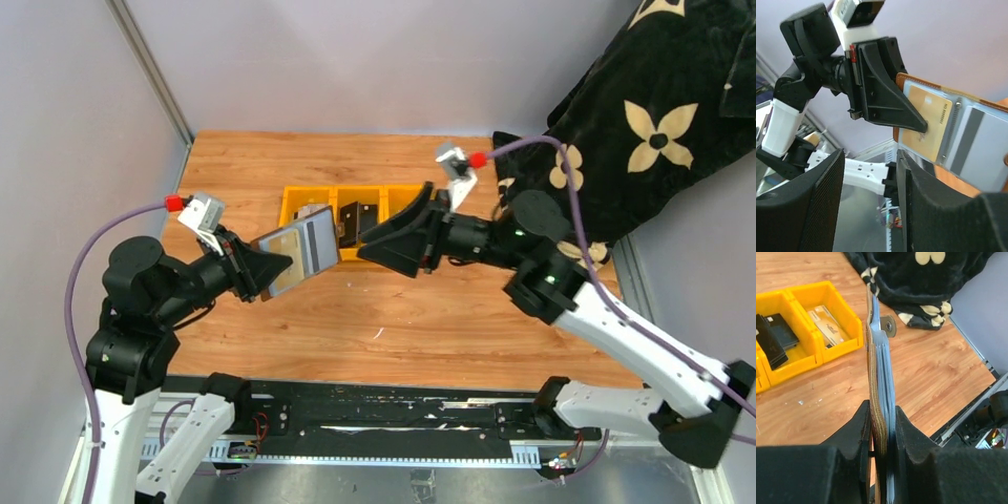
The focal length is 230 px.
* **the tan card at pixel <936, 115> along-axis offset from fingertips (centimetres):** 9
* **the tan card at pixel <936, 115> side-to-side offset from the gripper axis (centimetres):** 7 right
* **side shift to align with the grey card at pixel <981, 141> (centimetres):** 11 right
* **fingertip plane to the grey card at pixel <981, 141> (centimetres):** 5
